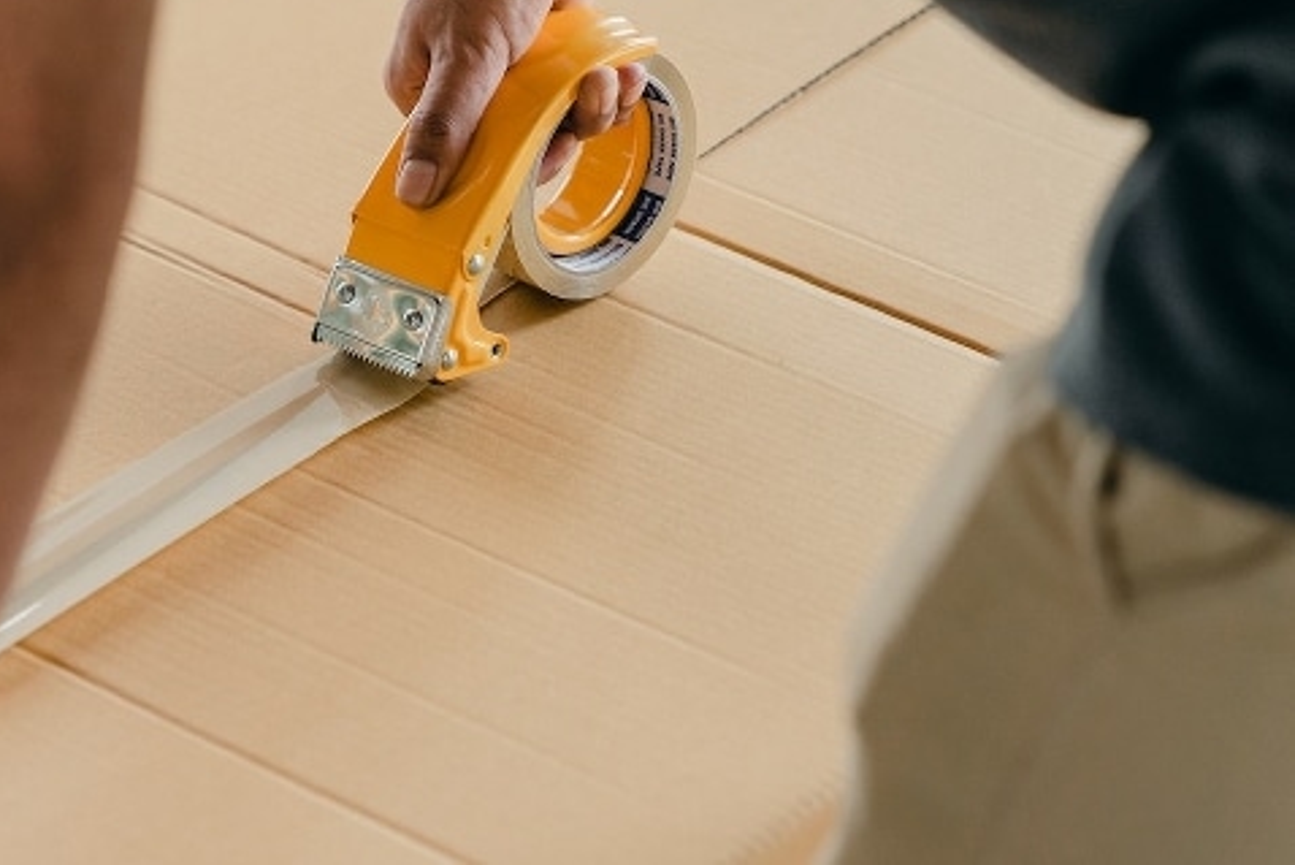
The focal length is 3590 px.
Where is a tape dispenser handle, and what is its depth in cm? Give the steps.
Pixel: (497, 185)
Edge pixels: (432, 378), (610, 17)
Span in the image = √((610 − 432)² + (378 − 17)²) = 402 px
Real span ≈ 15.0 cm
Distance = focal length × real span / span in the image = 3590 × 15.0 / 402 = 134.0 cm
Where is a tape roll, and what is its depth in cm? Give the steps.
Pixel: (608, 199)
Edge pixels: (535, 286), (689, 96)
Span in the image = √((689 − 535)² + (286 − 96)²) = 245 px
Real span ≈ 9.8 cm
Distance = focal length × real span / span in the image = 3590 × 9.8 / 245 = 143.6 cm
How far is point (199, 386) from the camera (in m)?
1.354
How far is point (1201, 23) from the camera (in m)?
0.915
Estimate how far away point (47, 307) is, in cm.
92.5
